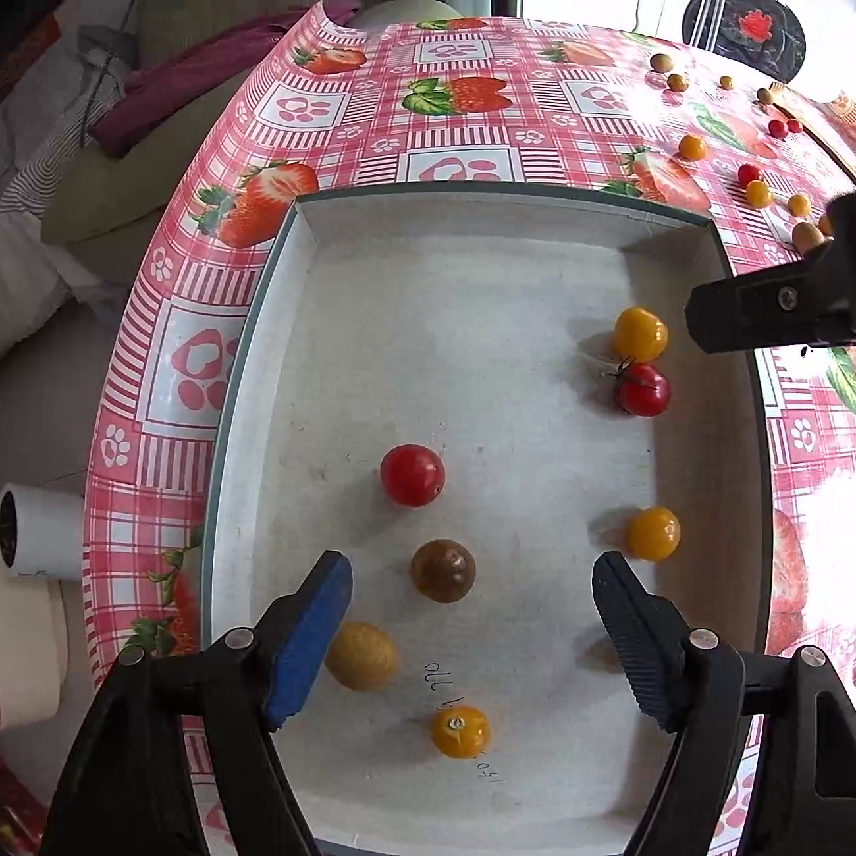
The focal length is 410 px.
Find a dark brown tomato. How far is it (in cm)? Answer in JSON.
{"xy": [443, 570], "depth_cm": 13.2}
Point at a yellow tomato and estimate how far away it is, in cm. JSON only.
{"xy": [639, 334], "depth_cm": 15.3}
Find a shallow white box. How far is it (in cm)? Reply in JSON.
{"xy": [468, 218], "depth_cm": 17.8}
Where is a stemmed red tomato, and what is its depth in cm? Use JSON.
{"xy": [644, 389], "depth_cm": 14.8}
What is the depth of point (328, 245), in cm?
19.1
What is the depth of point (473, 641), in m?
0.14
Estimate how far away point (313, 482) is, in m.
0.16
